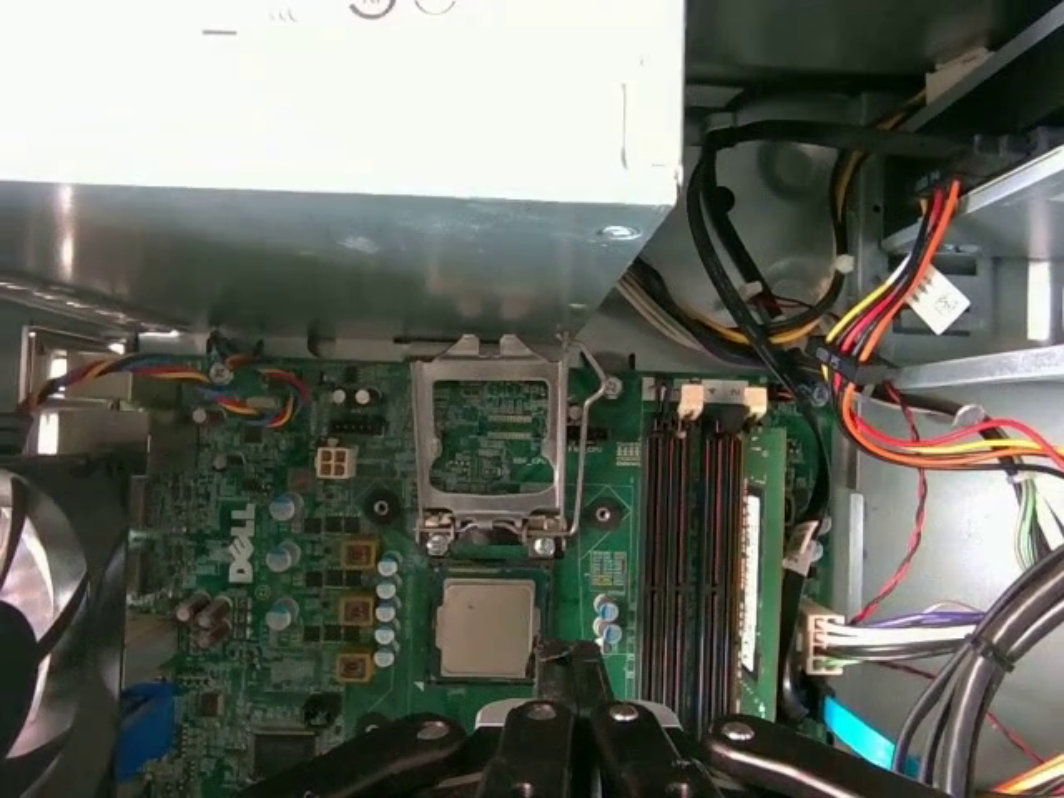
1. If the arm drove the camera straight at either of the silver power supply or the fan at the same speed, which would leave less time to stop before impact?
the silver power supply
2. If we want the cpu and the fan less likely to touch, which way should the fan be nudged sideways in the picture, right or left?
left
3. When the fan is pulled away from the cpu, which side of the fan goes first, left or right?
left
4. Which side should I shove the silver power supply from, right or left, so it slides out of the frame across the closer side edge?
right
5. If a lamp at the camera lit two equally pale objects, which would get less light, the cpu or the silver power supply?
the cpu
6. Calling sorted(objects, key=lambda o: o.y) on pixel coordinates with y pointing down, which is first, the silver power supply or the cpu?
the silver power supply
